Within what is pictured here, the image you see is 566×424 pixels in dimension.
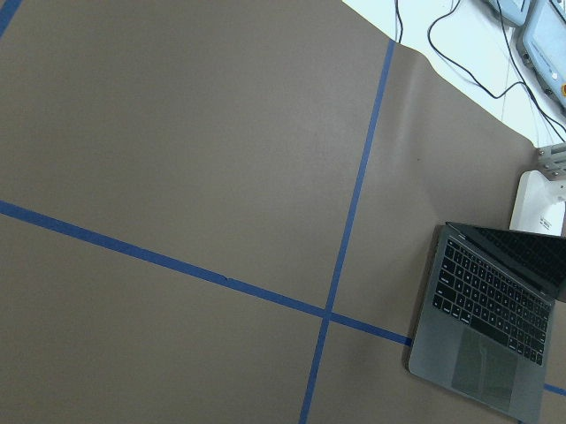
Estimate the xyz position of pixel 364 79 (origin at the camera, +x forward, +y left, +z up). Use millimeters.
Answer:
(549, -109, 179)

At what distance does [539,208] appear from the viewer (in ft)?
2.27

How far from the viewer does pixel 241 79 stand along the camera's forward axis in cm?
45.8

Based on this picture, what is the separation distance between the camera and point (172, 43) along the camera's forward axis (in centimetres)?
42.4

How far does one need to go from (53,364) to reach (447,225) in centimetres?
50.3

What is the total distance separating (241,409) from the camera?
415 millimetres

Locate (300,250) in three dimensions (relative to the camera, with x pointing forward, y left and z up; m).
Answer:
(0.471, -0.020, -0.042)

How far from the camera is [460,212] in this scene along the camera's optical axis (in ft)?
2.01

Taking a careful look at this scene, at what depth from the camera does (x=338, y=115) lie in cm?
52.0

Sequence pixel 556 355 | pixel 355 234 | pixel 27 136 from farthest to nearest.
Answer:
pixel 556 355 → pixel 355 234 → pixel 27 136

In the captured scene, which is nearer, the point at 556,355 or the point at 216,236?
the point at 216,236

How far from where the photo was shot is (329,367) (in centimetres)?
47.1

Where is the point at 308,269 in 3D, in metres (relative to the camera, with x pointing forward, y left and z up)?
(0.472, -0.029, -0.065)

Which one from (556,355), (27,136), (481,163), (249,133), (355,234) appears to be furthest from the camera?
(556,355)

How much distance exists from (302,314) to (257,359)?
0.07 m

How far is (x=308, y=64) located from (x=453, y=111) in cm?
26.5

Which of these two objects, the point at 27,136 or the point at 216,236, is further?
the point at 216,236

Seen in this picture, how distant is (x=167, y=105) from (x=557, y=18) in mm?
1058

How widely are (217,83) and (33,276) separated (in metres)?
0.26

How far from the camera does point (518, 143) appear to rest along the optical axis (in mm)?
710

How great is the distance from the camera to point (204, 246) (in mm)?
416

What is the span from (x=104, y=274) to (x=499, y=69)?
91.7 cm

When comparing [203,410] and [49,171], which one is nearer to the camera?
[49,171]
